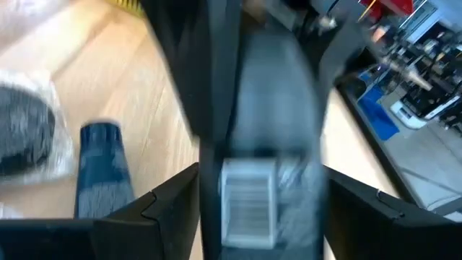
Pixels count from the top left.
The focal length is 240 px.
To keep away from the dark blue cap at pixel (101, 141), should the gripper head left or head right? Right
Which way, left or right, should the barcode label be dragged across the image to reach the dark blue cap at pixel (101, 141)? Left
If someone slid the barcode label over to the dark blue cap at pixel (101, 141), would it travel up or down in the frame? Up
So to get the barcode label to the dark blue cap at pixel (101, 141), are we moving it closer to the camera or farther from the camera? Farther
